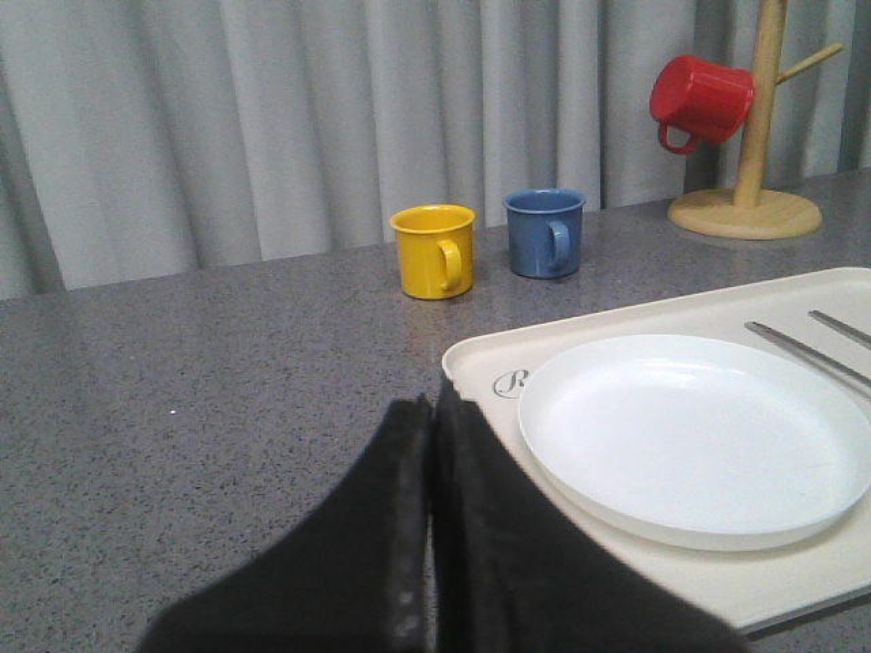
From the camera's viewpoint, the farther of the yellow mug at 433,231 and the tray at 757,591 is the yellow mug.
The yellow mug at 433,231 lies at a distance from the tray at 757,591 of about 366 millimetres.
The yellow mug at 433,231 measures 68 millimetres across.
